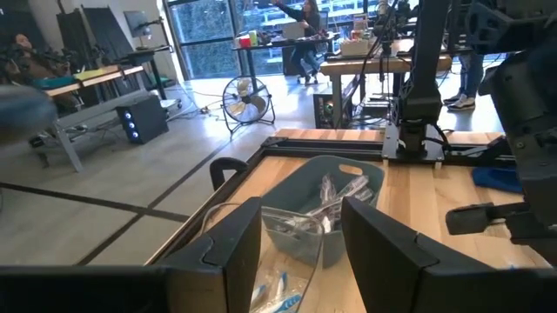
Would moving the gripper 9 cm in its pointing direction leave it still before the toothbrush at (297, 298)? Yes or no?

Yes

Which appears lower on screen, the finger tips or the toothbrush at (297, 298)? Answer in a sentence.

In the photo, the toothbrush at (297, 298) appears lower than the finger tips.

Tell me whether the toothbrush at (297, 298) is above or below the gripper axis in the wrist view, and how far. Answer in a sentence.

The toothbrush at (297, 298) is 24.6 cm down.

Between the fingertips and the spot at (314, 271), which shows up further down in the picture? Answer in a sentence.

In the picture, the spot at (314, 271) appears further down.

